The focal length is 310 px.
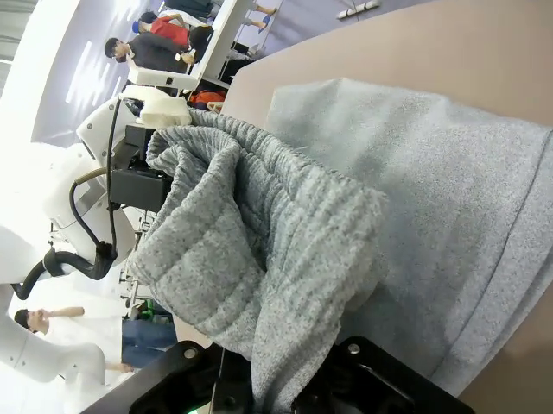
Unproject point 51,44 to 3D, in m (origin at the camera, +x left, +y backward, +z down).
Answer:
(2.734, -2.666, -2.072)

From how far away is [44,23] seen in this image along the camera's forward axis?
8.093ft

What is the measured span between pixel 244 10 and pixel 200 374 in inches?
70.85

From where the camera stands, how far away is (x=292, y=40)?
2758mm

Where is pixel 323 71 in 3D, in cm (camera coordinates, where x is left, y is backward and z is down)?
(-5.3, -32.9, -16.4)

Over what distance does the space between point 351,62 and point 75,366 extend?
835 mm

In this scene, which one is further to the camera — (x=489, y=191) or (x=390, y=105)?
(x=390, y=105)

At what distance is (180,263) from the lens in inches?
3.89

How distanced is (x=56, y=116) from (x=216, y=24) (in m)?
2.96

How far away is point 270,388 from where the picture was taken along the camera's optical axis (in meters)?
0.08

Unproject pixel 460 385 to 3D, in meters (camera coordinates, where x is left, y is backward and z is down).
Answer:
(-0.091, -0.119, 0.084)

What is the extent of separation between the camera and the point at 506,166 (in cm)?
12.7

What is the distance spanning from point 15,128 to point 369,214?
422.3 cm

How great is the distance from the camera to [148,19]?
3.02m

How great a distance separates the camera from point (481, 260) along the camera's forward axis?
0.415 feet

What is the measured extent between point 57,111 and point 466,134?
443.1 cm

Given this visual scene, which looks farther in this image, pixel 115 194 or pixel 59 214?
pixel 59 214

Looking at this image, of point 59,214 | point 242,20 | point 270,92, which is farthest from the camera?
point 242,20

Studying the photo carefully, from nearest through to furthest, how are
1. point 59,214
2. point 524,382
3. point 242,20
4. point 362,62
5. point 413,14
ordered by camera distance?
point 524,382, point 413,14, point 362,62, point 59,214, point 242,20

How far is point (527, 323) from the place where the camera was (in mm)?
102

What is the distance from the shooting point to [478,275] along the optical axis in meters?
0.13

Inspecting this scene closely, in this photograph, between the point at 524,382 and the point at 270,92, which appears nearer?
the point at 524,382

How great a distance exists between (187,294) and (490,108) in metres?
0.18
